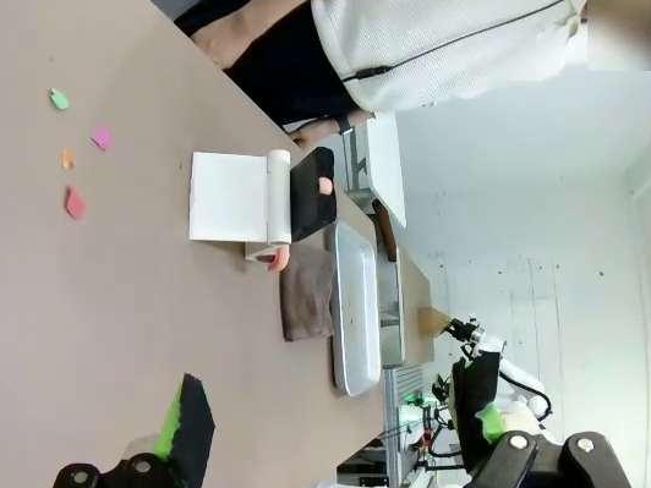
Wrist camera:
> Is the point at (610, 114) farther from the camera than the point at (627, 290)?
no
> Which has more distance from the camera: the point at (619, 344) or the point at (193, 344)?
point at (619, 344)
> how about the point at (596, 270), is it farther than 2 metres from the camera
yes
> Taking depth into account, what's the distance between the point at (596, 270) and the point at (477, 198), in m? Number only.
1.40
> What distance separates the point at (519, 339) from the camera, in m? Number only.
3.81
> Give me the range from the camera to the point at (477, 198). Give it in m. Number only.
4.28
